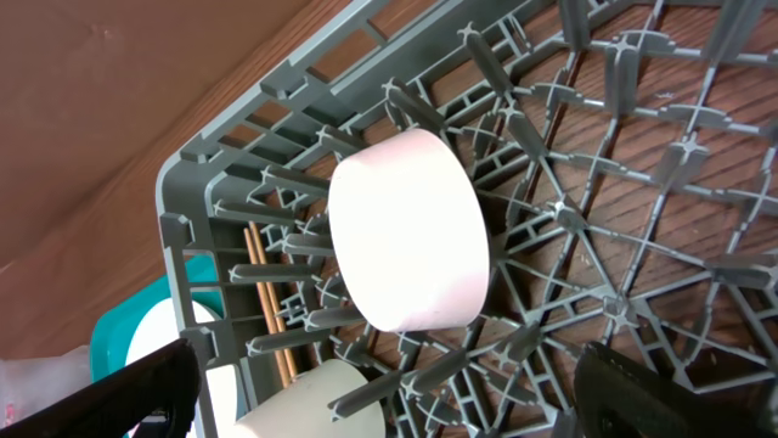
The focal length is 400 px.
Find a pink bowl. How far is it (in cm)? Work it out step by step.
Pixel: (407, 231)
Opposite edges: (385, 141), (432, 329)
Apparent span = √((432 − 385)² + (329 − 141)²) = 194 px
True span ≈ 10.4 cm
Depth = focal length × true span / apparent span = 400 × 10.4 / 194 = 21.4 cm
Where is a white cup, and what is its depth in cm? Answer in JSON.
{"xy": [310, 408], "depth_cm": 24.7}
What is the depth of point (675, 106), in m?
0.208
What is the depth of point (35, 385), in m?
0.448
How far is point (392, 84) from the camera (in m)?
0.227
